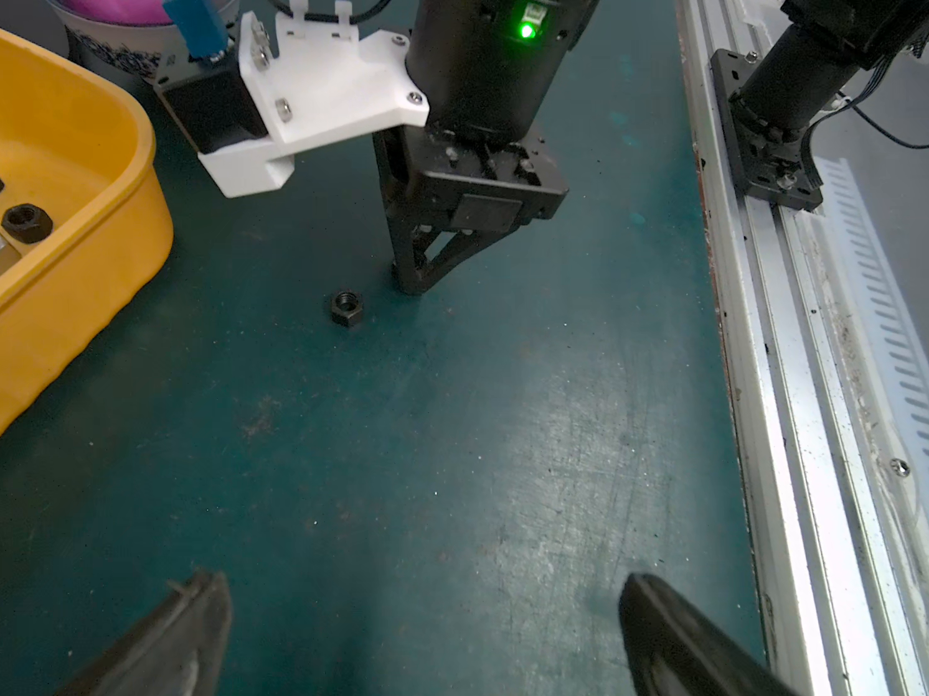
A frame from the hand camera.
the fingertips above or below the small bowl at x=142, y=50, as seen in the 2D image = Below.
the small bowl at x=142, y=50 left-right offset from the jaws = 6.5 in left.
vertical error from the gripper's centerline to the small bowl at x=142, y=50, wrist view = 5.1 in up.
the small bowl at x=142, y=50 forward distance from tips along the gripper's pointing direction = 9.2 in.
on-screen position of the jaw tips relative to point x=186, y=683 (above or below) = Above.
